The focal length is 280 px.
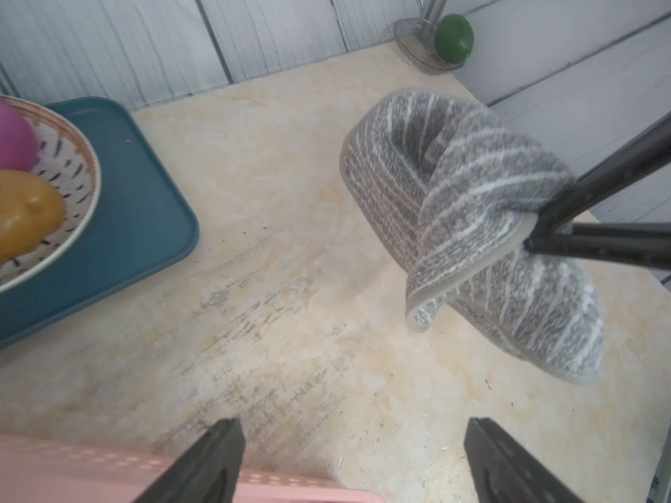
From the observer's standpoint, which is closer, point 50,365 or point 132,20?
point 50,365

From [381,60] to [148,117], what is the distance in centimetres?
38.9

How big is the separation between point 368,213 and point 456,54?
0.494m

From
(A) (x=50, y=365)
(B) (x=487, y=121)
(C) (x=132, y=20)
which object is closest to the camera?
(B) (x=487, y=121)

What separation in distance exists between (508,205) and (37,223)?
0.326 m

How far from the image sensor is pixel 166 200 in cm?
29.9

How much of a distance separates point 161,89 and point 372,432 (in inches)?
17.47

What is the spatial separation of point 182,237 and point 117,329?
9.2cm

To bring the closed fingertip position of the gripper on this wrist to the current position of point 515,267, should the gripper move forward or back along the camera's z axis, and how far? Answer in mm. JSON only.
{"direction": "forward", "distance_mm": 48}

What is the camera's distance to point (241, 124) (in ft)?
1.211

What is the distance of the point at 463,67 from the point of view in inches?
22.20

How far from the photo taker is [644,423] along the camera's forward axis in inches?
13.00

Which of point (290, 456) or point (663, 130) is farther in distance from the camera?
point (290, 456)

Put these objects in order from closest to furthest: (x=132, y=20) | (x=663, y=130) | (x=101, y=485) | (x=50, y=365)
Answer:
(x=663, y=130), (x=101, y=485), (x=50, y=365), (x=132, y=20)

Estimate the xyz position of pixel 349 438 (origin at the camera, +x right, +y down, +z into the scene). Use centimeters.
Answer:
(1.3, 15.8, 25.1)

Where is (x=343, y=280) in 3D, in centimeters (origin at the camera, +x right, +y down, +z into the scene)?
(1.0, 3.0, 31.2)

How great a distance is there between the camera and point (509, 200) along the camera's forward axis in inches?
5.17

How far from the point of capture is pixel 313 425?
248mm

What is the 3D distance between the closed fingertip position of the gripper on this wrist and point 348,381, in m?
0.188

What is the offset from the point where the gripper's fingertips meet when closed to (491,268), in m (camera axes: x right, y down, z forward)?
(0.079, -0.044, 0.051)

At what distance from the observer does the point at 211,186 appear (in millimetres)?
321

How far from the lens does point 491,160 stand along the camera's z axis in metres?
0.133

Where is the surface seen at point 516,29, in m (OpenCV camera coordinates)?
(0.316, -0.362, 0.490)

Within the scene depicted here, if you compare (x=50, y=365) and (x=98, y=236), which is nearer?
(x=50, y=365)

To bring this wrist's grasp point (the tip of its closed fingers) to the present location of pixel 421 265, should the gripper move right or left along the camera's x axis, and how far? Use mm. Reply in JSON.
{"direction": "right", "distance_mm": 41}

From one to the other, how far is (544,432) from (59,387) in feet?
1.496

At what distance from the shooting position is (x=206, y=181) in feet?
1.059
